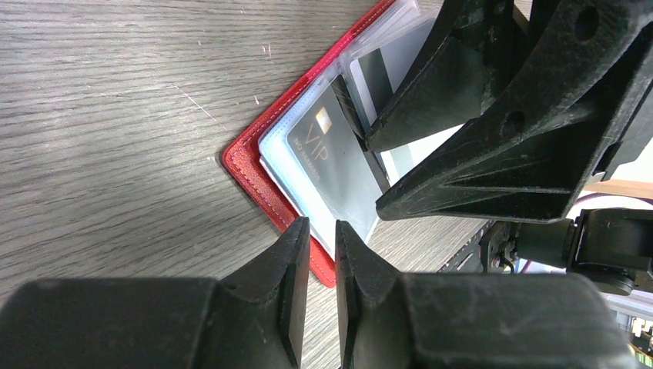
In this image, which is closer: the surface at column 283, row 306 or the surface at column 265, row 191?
the surface at column 283, row 306
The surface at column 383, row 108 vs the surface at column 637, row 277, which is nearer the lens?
the surface at column 383, row 108
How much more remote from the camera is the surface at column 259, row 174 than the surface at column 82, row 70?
1.8 in
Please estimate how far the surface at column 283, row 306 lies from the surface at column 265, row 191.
3.4 in
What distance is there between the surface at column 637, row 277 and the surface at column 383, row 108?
13.2 in
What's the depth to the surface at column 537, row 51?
3.7 in
